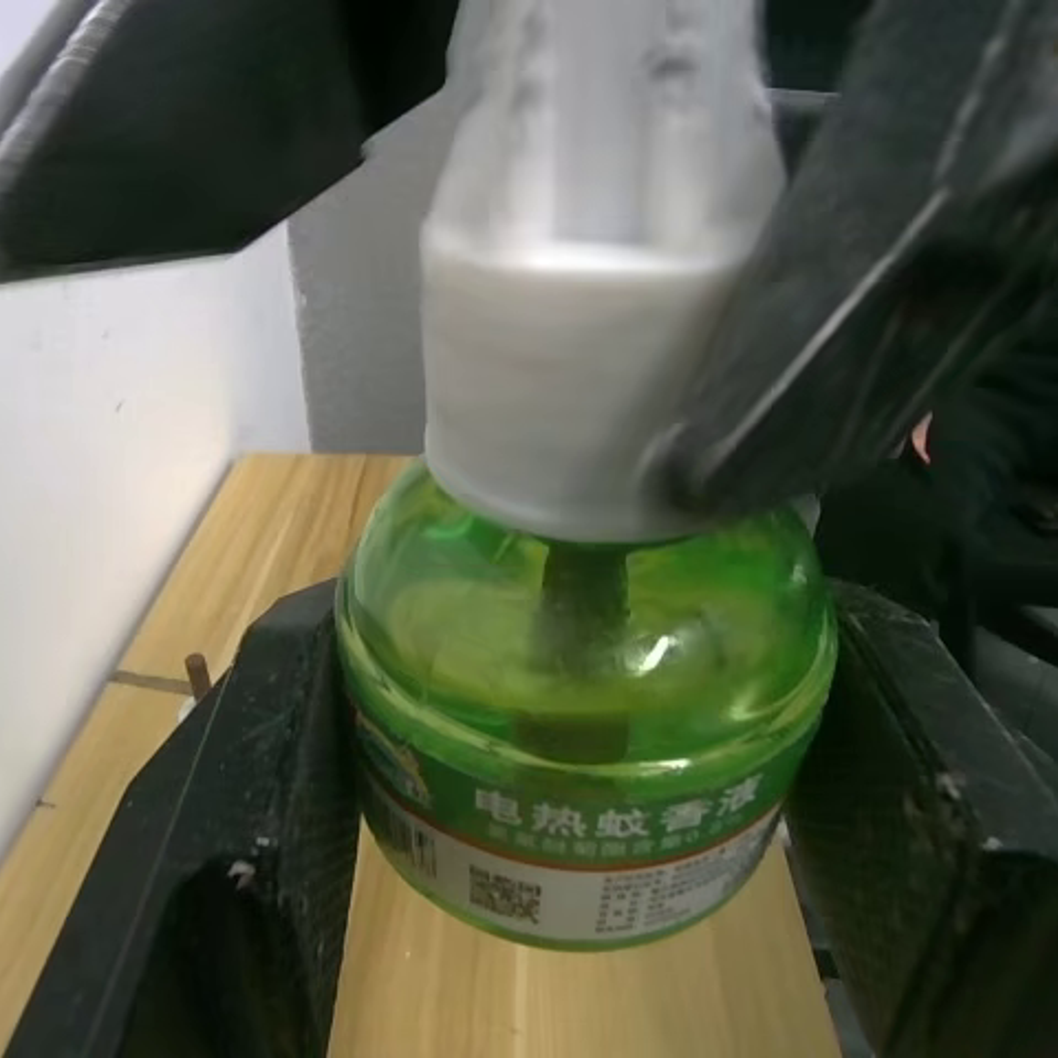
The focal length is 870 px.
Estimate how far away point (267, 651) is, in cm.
7.3
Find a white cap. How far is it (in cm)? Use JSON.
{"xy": [589, 331], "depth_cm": 5.5}
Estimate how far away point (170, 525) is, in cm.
47.9
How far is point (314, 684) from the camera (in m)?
0.07
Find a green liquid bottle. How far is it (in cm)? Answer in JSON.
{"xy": [583, 710], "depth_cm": 6.1}
